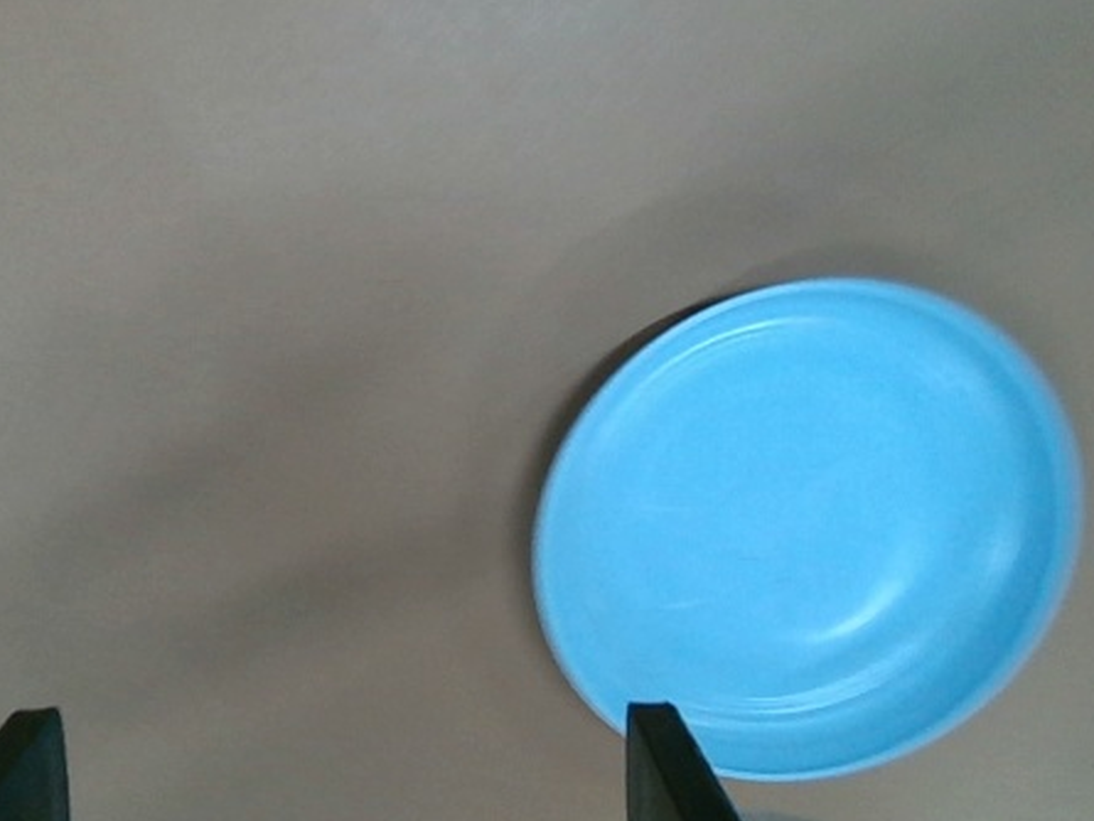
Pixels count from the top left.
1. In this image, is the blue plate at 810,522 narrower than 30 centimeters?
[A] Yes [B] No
[A]
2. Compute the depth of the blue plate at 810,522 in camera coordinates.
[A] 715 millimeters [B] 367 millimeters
[B]
